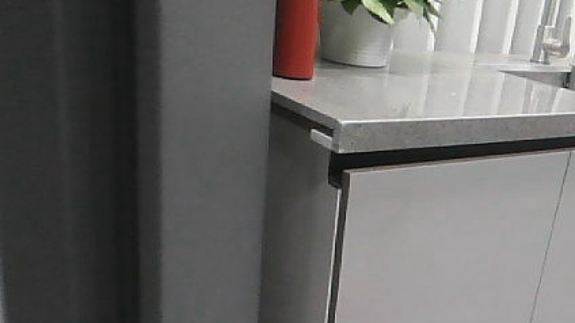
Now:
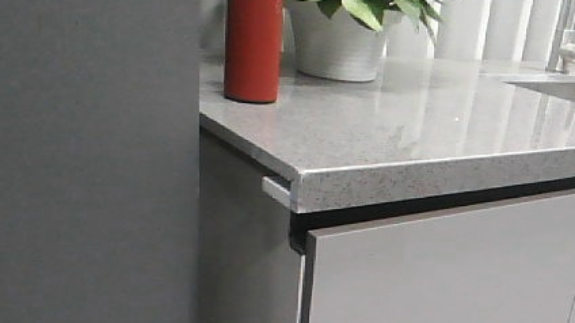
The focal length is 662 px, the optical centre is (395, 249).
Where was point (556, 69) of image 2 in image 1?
[539, 60]
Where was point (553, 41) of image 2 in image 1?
[536, 36]
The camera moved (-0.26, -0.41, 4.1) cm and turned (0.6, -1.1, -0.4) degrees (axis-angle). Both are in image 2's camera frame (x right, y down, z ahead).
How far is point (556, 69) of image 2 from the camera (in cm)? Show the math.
Same point in image 1: (539, 60)
Lens distortion: small
Without the rotation = (539, 60) rotated by (-0.6, 1.1, 0.4) degrees = (553, 68)
Disparity in x = 553 - 556 = -3 px, too small to triangulate
Depth by eye: about 157.6 cm
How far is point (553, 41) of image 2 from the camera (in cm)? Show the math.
Same point in image 1: (536, 36)
Lens distortion: small
Without the rotation = (536, 36) rotated by (-0.6, 1.1, 0.4) degrees = (550, 44)
Disparity in x = 550 - 553 = -3 px, too small to triangulate
Depth by eye: about 158.9 cm
